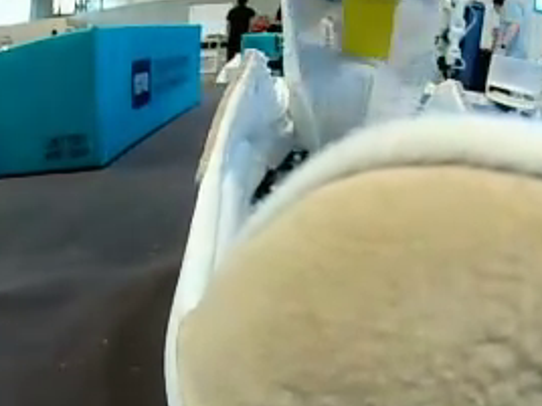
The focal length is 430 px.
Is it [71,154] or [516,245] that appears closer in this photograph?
[516,245]

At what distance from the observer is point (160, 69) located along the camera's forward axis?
53.9 cm

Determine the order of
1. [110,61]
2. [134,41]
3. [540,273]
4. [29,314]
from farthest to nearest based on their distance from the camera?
[134,41]
[110,61]
[29,314]
[540,273]

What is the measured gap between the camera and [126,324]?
0.618 feet

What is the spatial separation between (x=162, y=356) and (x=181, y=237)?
0.108 meters

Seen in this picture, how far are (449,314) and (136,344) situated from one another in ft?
0.538

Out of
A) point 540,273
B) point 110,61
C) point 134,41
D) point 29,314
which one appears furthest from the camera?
point 134,41

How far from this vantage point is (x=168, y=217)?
0.972 feet

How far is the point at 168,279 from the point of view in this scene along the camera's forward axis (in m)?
0.223

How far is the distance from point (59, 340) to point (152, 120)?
0.395m

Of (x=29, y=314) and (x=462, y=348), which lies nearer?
(x=462, y=348)

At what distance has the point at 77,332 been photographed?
183 mm

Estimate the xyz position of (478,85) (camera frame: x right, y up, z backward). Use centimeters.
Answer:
(180.8, 116.5, -352.1)

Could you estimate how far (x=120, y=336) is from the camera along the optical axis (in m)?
0.180

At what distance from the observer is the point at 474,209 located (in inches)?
1.65

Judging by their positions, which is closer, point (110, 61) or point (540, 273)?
point (540, 273)

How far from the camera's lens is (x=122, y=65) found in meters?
0.425

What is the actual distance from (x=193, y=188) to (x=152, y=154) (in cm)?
12.2

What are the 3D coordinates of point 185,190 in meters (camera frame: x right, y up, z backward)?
(-0.070, 0.012, -0.343)

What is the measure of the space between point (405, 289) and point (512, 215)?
0.014m

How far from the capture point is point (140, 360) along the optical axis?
166 millimetres

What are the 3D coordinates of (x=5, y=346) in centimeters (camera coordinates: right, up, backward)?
(-13.5, -5.8, -17.3)

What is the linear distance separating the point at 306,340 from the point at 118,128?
439 mm
